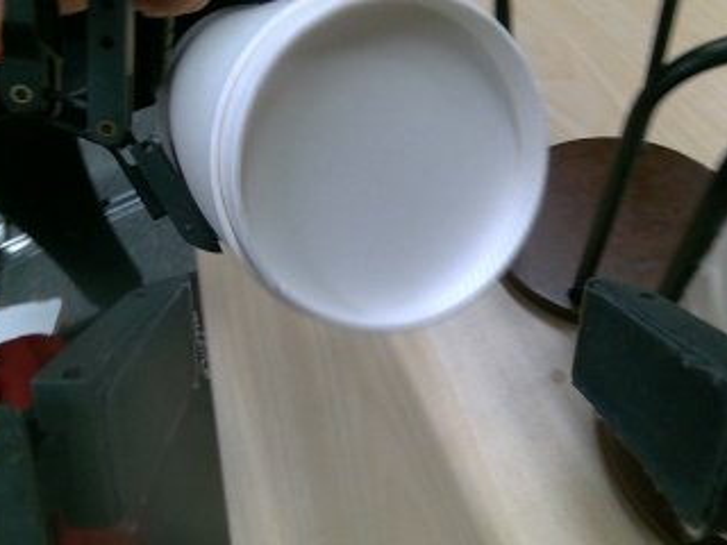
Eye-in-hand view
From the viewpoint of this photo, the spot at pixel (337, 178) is 3.5 inches away.
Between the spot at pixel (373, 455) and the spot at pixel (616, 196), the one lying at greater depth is the spot at pixel (373, 455).
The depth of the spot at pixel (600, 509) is 7.1 inches.
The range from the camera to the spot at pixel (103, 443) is 2.5 inches.
